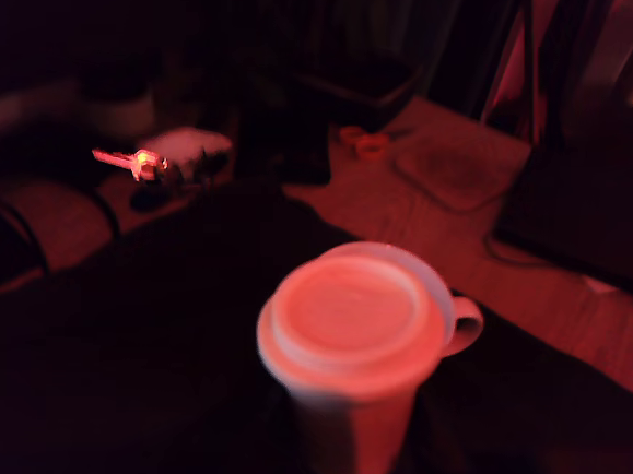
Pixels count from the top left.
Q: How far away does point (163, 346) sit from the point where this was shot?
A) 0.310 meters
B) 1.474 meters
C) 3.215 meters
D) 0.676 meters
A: A
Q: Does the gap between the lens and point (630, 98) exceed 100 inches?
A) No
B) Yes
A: A
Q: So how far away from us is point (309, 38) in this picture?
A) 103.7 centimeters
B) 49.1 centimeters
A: B
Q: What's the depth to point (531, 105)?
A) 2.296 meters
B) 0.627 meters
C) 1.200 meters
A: C
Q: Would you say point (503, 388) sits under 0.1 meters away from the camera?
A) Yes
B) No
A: B
